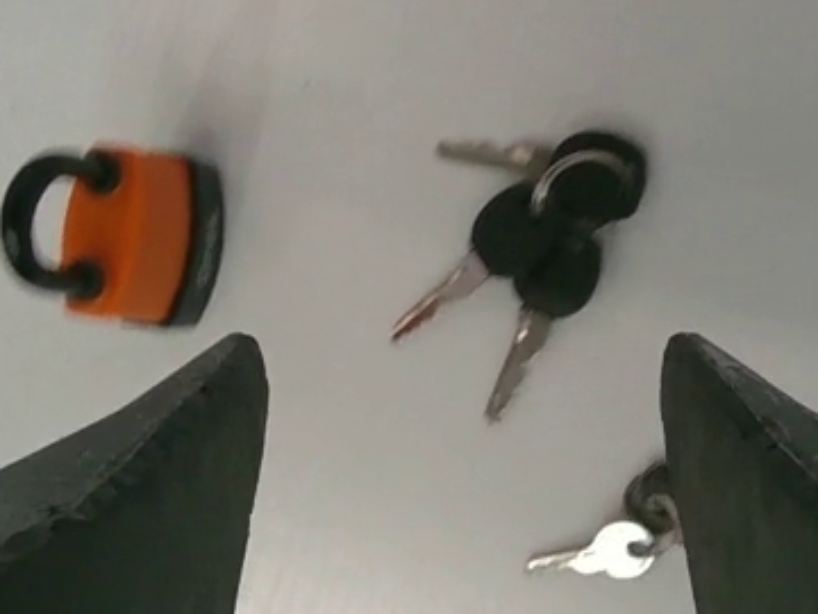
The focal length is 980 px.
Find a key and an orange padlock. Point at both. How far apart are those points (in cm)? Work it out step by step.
Key: at (514, 237), depth ≈ 24.1 cm
Orange padlock: at (132, 274), depth ≈ 23.3 cm
Gap across the image ≈ 9.2 cm
Depth gap = 24.1 - 23.3 = 0.8 cm
Distance = √(gap across the image² + depth gap²) = √(9.2² + 0.8²) = 9.2 cm
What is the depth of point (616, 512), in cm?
23.9
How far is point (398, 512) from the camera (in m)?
0.251
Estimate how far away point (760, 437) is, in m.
0.100
